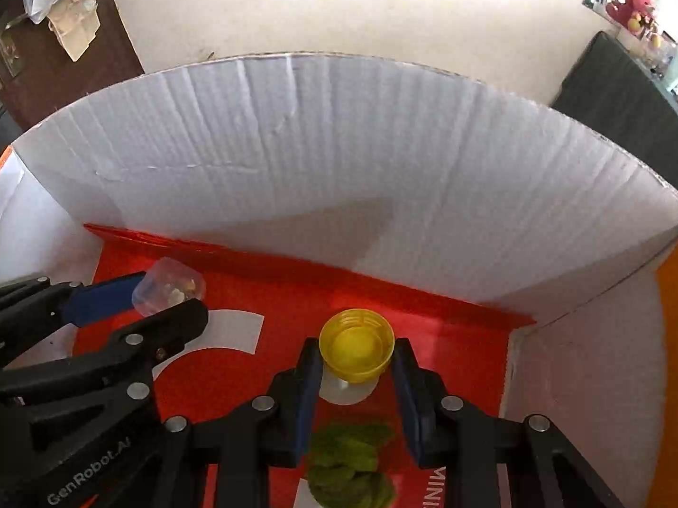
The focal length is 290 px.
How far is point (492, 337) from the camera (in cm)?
12.3
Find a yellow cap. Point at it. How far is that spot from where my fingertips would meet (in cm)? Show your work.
Where the fingertips would meet: at (357, 355), depth ≈ 12.9 cm
Yellow cap: at (355, 339), depth ≈ 11.6 cm
Ahead = object depth - fingertip depth = 11.6 - 12.9 = -1.3 cm
Right of the fingertips ≈ -0.1 cm
Down from the fingertips ≈ -1.0 cm
Straight-line distance = √(ahead² + right² + down²) = √((-1.3)² + (-0.1)² + (-1.0)²) = 1.6 cm
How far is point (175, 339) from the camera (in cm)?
9.7
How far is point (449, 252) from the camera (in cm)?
8.7
